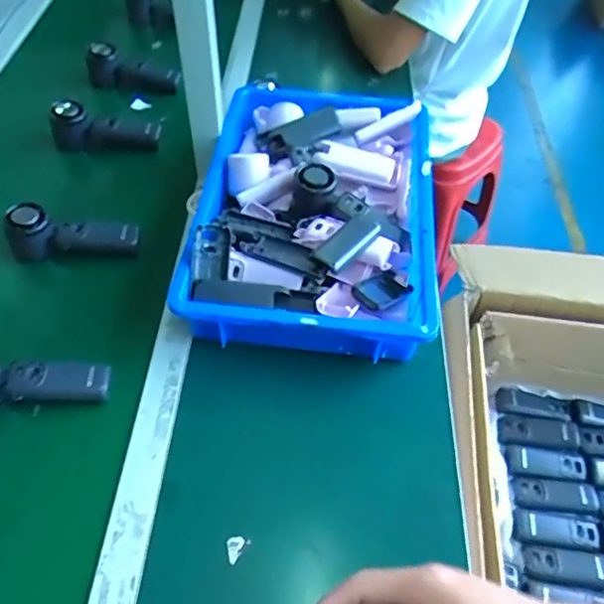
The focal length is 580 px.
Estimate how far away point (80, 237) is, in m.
0.74
